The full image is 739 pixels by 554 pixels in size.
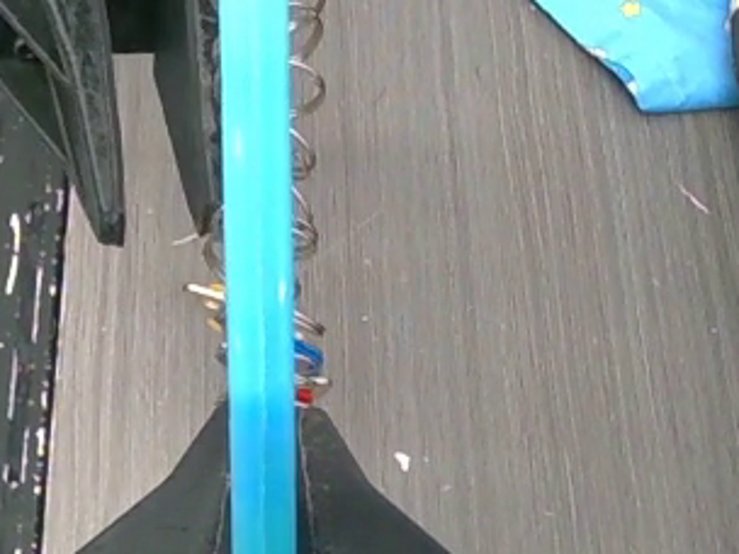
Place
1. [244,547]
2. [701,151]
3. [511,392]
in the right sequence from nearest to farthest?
[244,547] → [511,392] → [701,151]

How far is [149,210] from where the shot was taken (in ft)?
1.82

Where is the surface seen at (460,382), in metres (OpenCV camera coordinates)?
(0.050, 0.060, 0.540)

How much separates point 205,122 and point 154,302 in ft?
1.06

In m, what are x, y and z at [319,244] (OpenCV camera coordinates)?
(-0.030, -0.019, 0.560)

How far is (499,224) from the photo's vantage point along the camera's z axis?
577mm

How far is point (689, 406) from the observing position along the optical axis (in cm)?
54.9

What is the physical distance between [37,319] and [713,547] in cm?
39.0

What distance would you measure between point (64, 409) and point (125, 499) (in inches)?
2.38

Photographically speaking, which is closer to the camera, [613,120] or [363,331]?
[363,331]

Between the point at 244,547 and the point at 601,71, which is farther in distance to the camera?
the point at 601,71

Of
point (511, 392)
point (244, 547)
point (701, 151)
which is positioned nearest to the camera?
point (244, 547)

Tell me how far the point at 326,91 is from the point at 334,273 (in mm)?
120

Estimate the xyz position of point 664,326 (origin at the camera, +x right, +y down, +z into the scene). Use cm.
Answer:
(16.9, 2.9, 56.5)

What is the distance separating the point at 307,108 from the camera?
1.911 ft

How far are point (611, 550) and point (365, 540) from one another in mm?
462

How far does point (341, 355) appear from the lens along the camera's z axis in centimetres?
53.8

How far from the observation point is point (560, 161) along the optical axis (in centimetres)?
59.6

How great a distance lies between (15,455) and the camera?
497 millimetres

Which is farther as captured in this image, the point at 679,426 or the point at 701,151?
the point at 701,151

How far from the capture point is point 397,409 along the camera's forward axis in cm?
53.0

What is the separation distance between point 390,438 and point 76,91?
1.118ft

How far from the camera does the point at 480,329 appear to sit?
1.813ft
